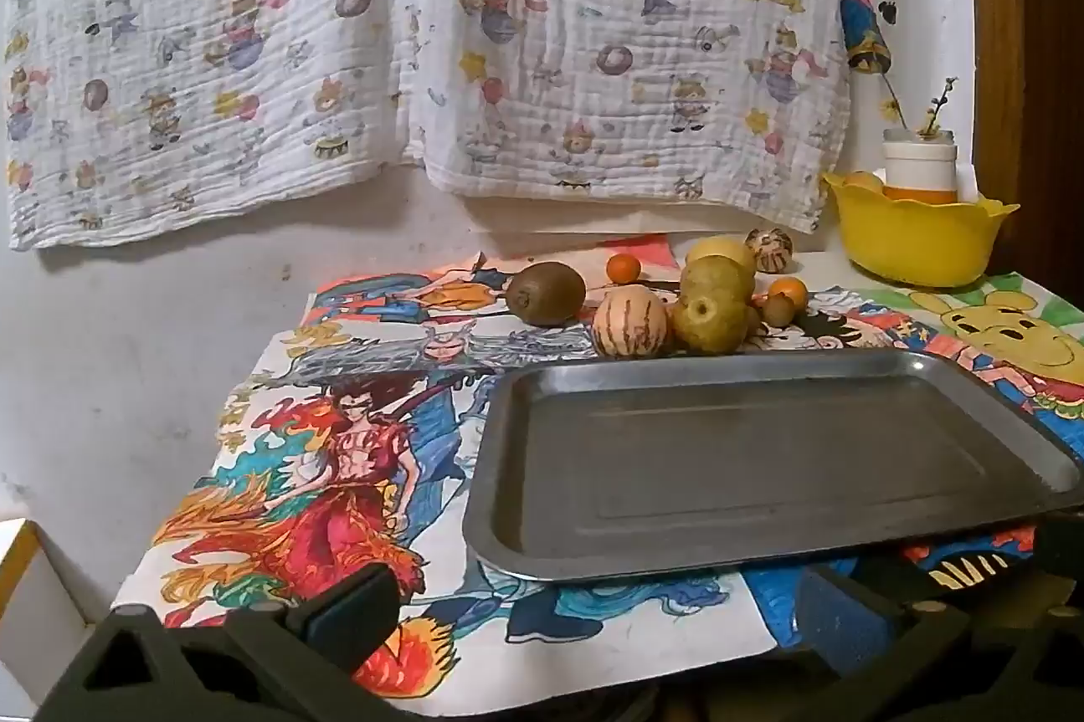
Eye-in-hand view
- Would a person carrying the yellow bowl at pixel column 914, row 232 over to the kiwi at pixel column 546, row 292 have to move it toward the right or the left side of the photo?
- left
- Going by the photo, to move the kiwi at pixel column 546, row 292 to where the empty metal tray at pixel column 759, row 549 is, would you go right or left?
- right
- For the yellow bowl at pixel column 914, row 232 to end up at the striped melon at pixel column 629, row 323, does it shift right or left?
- left
